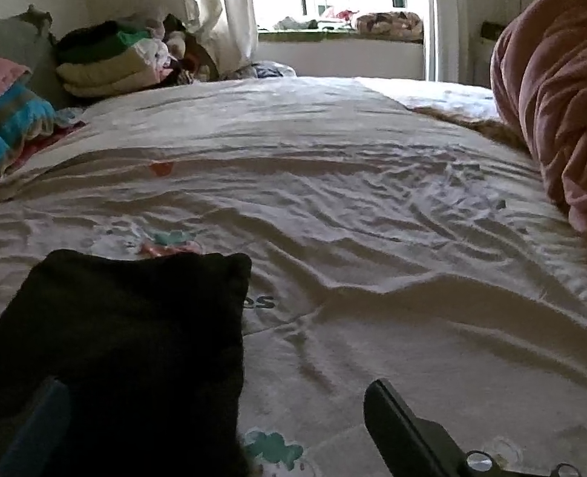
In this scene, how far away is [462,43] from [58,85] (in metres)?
2.691

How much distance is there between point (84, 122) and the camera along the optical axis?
1082mm

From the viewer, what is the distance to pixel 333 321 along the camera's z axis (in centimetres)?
30.0

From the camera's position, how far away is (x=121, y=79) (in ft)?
5.054

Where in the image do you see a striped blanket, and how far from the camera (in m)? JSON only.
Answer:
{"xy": [8, 124], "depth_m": 0.682}

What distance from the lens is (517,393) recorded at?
0.737ft

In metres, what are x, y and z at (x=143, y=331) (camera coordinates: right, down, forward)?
(-0.099, 0.062, 0.227)

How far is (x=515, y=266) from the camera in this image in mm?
340

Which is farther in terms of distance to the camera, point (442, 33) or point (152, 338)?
point (442, 33)

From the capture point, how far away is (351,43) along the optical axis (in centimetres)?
251.2

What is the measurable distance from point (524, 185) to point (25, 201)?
87.5cm

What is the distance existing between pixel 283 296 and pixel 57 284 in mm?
204

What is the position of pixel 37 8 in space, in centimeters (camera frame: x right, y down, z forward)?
(-137.1, -143.1, 147.5)

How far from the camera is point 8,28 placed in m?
1.136

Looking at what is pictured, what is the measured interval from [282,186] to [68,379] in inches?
15.26

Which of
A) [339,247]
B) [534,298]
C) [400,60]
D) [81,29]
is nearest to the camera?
[534,298]

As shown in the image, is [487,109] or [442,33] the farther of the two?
[442,33]

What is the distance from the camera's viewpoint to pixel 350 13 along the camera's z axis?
8.456ft
